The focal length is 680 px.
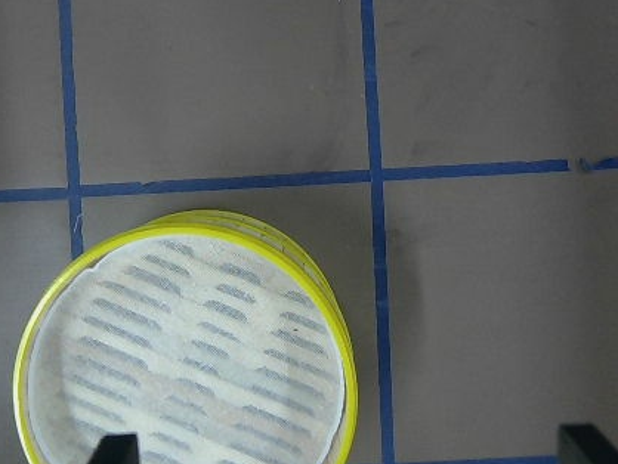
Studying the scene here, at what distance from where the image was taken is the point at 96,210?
0.553 metres

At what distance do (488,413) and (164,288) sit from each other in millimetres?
286

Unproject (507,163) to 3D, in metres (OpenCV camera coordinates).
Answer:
(0.160, -0.056, 0.552)

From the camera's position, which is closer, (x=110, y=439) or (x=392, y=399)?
(x=110, y=439)

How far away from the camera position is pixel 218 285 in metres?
0.472

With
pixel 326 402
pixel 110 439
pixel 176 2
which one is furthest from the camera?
pixel 176 2

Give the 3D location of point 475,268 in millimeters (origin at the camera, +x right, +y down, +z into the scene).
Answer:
(135, 29, 559)

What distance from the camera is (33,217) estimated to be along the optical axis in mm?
554

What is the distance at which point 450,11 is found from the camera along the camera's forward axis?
1.772 feet

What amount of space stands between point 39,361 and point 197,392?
4.24 inches

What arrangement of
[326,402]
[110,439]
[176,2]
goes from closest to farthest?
[110,439]
[326,402]
[176,2]

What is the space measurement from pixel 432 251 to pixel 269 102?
0.179m

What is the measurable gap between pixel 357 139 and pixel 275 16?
0.389ft

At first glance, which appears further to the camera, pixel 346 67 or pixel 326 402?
pixel 346 67

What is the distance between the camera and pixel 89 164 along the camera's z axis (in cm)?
55.0

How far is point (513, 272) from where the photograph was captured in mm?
560

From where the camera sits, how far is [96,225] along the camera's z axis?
55.5 cm

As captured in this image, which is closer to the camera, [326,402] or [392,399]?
[326,402]

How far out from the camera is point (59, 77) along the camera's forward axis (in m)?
0.543

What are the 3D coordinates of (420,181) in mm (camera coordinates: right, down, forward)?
(90, -41, 553)

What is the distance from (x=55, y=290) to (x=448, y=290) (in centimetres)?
30.2

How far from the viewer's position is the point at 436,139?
0.550 m

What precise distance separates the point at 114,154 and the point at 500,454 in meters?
0.399
